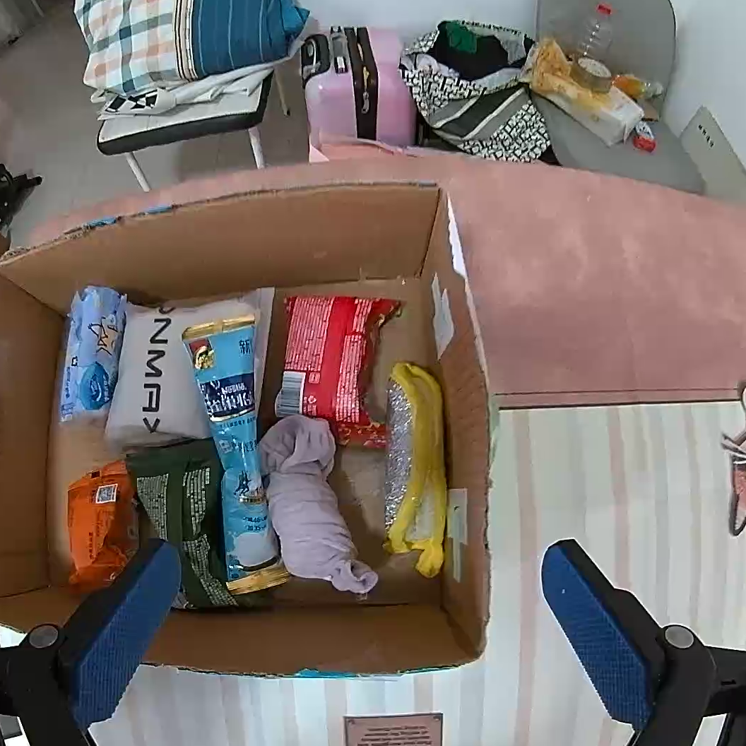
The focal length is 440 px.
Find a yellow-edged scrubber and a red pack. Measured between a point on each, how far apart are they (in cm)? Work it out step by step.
Yellow-edged scrubber: at (417, 461), depth: about 24.5 cm
Red pack: at (332, 362), depth: about 27.3 cm
Offset in the image plane: about 7.8 cm
Depth offset = 27.3 - 24.5 = 2.8 cm
Straight-line distance = sqrt(offset in the image plane^2 + depth offset^2) = sqrt(7.8^2 + 2.8^2) = 8.3 cm
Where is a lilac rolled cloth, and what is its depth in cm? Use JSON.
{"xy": [311, 504], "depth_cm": 25.5}
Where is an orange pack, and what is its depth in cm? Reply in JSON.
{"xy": [102, 518], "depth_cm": 25.3}
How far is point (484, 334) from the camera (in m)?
0.32
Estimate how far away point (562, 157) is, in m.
0.73
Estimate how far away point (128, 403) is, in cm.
25.8
